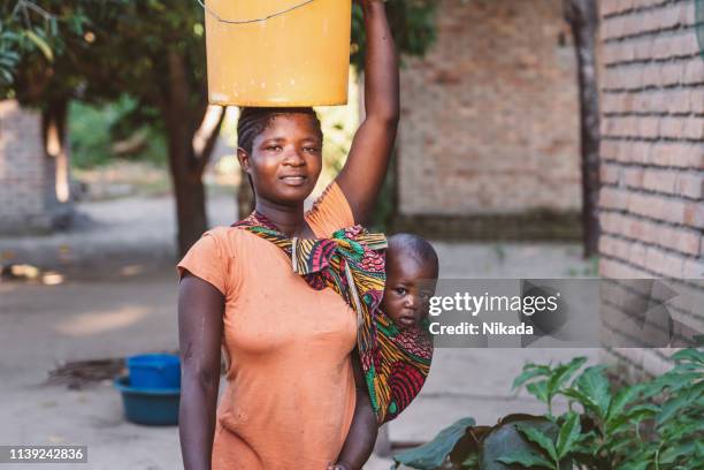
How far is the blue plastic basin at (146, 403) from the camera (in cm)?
594.5
